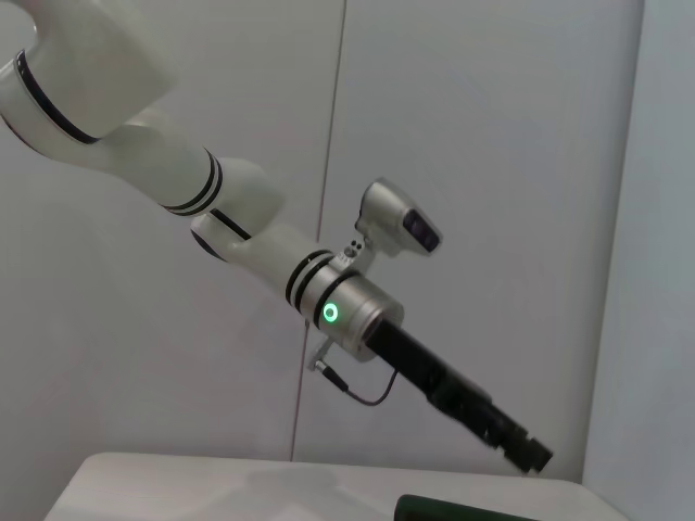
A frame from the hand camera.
**Less than 110 cm from the camera: is that where the spot at pixel <97, 413> is? Answer yes or no.**
yes

**Not the pixel distance, the real one: how far is the spot at pixel <513, 266> from the spot at pixel <12, 439>? Round it. Tell me briefly.**
About 59 cm apart.

**Estimate the distance from the camera to the spot at pixel <121, 219>. Round it. Tell me briefly.**
That's 69 cm.

**The spot at pixel <573, 109> from the spot at pixel <121, 219>, distance? Round it. Tell me briefly.**
Close to 53 cm.

**Q: distance between the spot at pixel <316, 18> and the spot at pixel <585, 153>? Round it. Tell me briefly.**
Around 36 cm, point to point.

